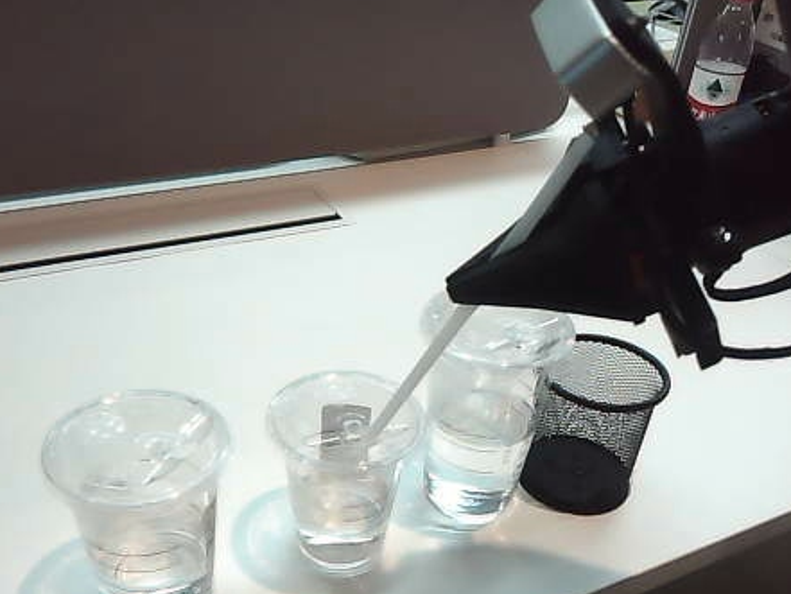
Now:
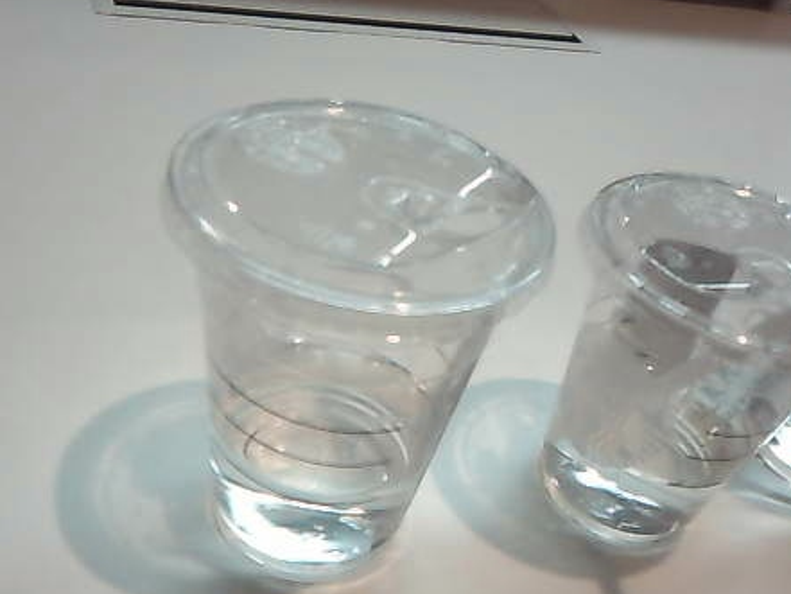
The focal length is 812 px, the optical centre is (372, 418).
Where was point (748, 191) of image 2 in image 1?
[353, 377]
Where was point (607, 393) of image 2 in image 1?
[299, 498]
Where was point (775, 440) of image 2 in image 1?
[432, 492]
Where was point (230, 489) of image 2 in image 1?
out of view
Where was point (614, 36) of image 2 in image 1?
[364, 205]
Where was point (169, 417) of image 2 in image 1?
[74, 560]
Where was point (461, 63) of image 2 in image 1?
[249, 259]
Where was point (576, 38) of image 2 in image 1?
[338, 215]
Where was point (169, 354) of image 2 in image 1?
[68, 522]
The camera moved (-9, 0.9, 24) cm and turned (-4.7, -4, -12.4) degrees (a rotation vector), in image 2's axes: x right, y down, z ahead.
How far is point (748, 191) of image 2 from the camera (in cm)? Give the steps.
Match in image 1: (353, 377)
Lens distortion: small
Without the rotation = (353, 377) rotated by (4.7, 4, 12.4) degrees = (426, 313)
Parallax in x = 426 - 748 = -322 px
Pixels from centre = 426 - 372 = 54 px
Depth = (focal length * move right - pixels from centre * move ahead) / parallax = (812 * (-9) - 54 * 24) / (-322) = (-7308 - 1296) / (-322) = -8604 / (-322) = 26.7 cm
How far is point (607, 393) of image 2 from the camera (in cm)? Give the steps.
Match in image 1: (299, 498)
Lens distortion: small
Without the rotation = (299, 498) rotated by (4.7, 4, 12.4) degrees = (347, 420)
Parallax in x = 347 - 607 = -260 px
Pixels from centre = 347 - 372 = -25 px
Depth = (focal length * move right - pixels from centre * move ahead) / parallax = (812 * (-9) - (-25) * 24) / (-260) = (-7308 - (-600)) / (-260) = -6708 / (-260) = 25.8 cm
